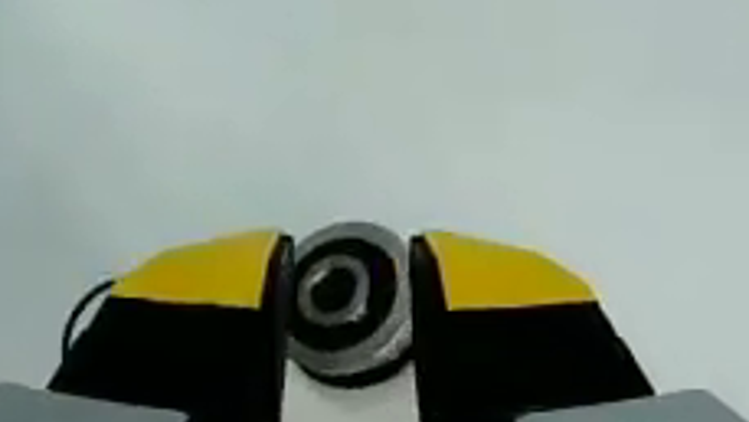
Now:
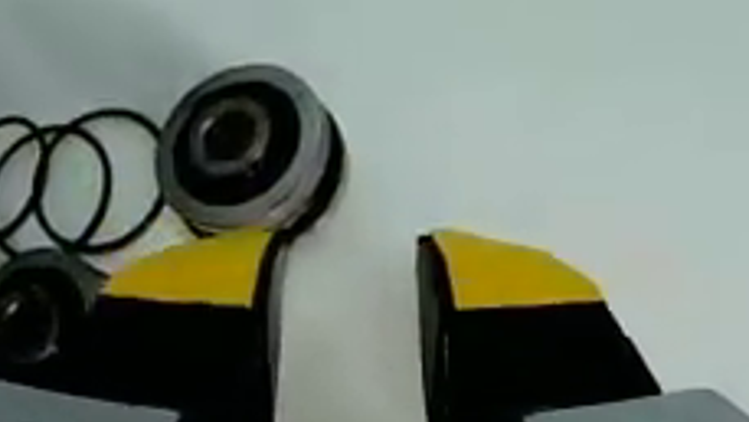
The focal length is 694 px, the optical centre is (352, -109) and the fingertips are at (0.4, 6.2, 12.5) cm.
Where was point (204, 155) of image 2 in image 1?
[312, 309]
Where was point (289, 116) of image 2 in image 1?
[385, 266]
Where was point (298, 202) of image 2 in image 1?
[401, 341]
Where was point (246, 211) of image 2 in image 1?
[353, 353]
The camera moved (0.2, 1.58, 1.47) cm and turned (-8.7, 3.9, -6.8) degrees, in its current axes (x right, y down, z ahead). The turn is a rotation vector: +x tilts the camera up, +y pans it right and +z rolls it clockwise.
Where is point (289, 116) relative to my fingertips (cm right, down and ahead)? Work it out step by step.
Match in image 1: (385, 266)
Lens distortion: too large to triangulate
Estimated depth: about 14.6 cm
Right of the camera: about -1.4 cm
Down from the camera: about 4.9 cm
From the fingertips = (right, down, depth) - fingertips = (-1.4, 4.9, 14.6) - (0.4, 6.2, 12.5) = (-1.8, -1.3, 2.1) cm
Between the fingers? no
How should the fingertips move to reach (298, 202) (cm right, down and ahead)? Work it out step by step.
Match in image 1: (401, 341)
Lens distortion: too large to triangulate
Estimated depth: about 13.6 cm
Right of the camera: about -1.1 cm
Down from the camera: about 6.6 cm
From the fingertips = (right, down, depth) - fingertips = (-1.1, 6.6, 13.6) - (0.4, 6.2, 12.5) = (-1.5, 0.4, 1.1) cm
Between the fingers? maybe
